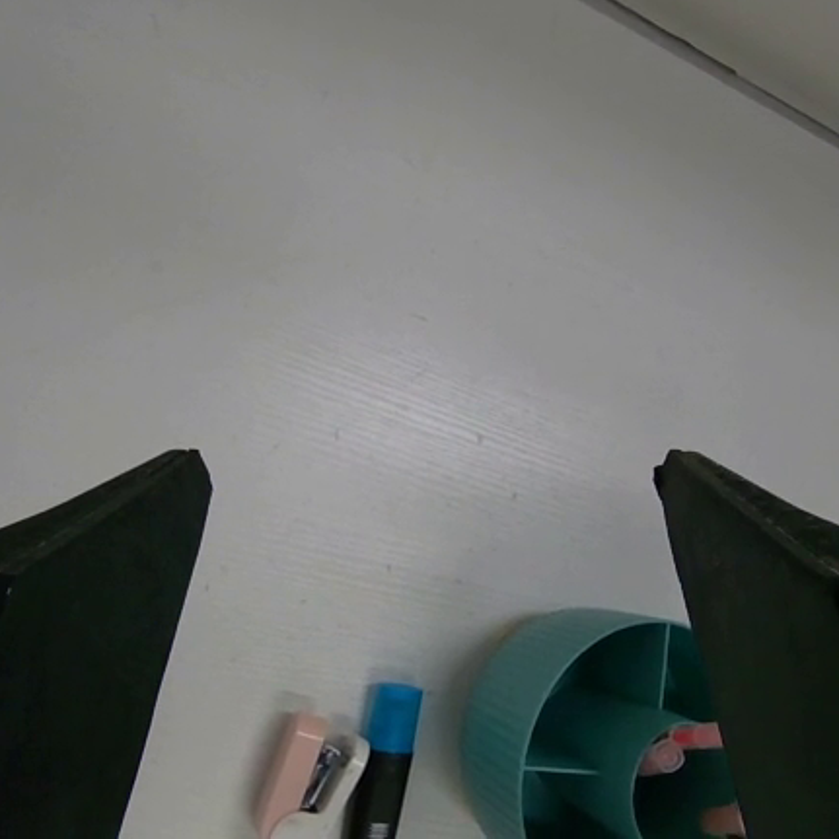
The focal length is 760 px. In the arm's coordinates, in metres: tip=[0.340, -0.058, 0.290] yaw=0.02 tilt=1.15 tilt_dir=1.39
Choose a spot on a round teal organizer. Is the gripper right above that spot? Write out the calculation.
Round teal organizer: at (584, 684)
Going straight down, the gripper lands at: (242, 519)
Offset right in the picture ≈ 0.189 m
Offset up in the picture ≈ -0.093 m
Picture right, in the arm's axes = (cos(yaw), sin(yaw)) = (cos(0.02), sin(0.02)) = (1.000, 0.020)
Picture up, in the arm's axes = (-sin(yaw), cos(yaw)) = (-0.020, 1.000)
Move = offset right × picture right + offset up × picture up = 0.189 × (1.000, 0.020) + (-0.093) × (-0.020, 1.000) = (0.191, -0.089) m
Target = tip + move = (0.340, -0.058) + (0.191, -0.089) = (0.531, -0.147) m
Length of the move = √(0.191² + (-0.089)²) = 0.211 m
Lined up (within 0.02 m)? 0.211 ≥ 0.02, so no
